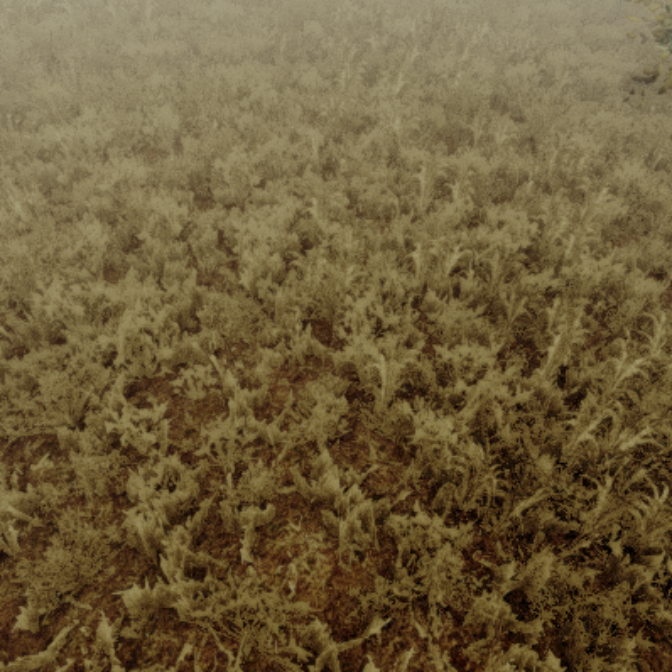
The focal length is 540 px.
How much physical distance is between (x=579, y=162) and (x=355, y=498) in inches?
193

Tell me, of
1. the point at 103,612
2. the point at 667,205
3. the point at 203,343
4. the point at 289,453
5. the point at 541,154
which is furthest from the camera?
the point at 541,154

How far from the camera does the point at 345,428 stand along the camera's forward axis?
14.9 feet

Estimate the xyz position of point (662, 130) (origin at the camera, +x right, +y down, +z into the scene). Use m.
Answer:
(4.66, -2.92, 7.10)

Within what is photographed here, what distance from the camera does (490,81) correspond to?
8.13m

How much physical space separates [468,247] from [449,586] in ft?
11.0

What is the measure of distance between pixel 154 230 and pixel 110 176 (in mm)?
1051

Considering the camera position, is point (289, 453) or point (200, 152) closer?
point (289, 453)

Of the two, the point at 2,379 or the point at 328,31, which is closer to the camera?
the point at 2,379

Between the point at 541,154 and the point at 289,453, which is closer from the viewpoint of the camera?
the point at 289,453

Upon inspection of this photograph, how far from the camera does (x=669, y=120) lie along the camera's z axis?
6.98 metres

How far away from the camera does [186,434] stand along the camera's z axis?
14.6ft

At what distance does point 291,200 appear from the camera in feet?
19.1

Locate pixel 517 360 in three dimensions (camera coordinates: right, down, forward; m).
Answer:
(1.64, 0.20, 4.87)

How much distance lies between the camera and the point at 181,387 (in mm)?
4721

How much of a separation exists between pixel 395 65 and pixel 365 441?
606cm

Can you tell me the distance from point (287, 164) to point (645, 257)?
167 inches

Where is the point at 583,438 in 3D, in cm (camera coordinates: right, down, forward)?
(183, 73, 404)

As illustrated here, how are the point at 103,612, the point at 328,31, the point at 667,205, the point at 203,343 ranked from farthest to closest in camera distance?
the point at 328,31
the point at 667,205
the point at 203,343
the point at 103,612

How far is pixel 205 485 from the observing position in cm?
420

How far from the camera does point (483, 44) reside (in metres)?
9.45

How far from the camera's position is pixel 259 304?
17.0 feet

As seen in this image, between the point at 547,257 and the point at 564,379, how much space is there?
4.13ft
